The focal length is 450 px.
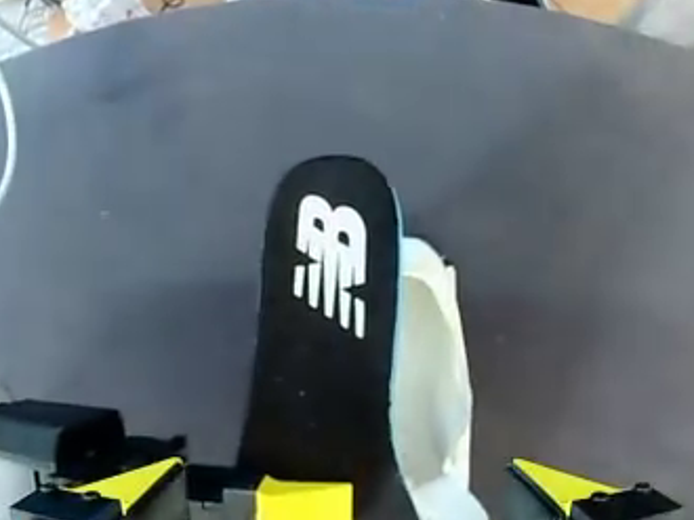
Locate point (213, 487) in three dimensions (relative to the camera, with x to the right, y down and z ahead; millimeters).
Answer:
(-52, 87, 151)

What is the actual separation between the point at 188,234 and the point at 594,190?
1.290ft

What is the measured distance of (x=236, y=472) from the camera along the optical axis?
0.528ft

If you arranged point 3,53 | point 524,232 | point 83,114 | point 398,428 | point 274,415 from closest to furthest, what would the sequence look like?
1. point 274,415
2. point 398,428
3. point 524,232
4. point 83,114
5. point 3,53

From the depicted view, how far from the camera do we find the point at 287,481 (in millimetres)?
164

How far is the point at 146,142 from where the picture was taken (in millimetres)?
414

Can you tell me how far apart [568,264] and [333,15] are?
0.342m

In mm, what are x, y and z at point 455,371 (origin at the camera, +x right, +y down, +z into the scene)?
(72, 73, 283)

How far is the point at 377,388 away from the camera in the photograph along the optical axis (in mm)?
168

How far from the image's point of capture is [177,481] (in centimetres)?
9.9

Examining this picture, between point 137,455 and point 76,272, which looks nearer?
point 137,455

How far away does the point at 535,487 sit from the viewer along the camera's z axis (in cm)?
8.1

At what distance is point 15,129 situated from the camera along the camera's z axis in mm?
430

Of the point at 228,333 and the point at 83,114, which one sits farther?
the point at 83,114

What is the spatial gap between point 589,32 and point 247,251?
1.460ft

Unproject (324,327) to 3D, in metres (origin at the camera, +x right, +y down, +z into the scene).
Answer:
(-0.009, 0.027, 0.176)

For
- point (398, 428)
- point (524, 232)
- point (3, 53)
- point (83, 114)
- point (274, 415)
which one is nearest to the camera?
point (274, 415)

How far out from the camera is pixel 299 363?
174 mm

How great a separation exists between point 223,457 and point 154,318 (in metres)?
0.147

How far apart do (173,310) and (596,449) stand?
0.432 metres

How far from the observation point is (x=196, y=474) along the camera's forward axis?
0.533 ft

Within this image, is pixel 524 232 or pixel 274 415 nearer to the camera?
pixel 274 415

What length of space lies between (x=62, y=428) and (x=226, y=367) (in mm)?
241
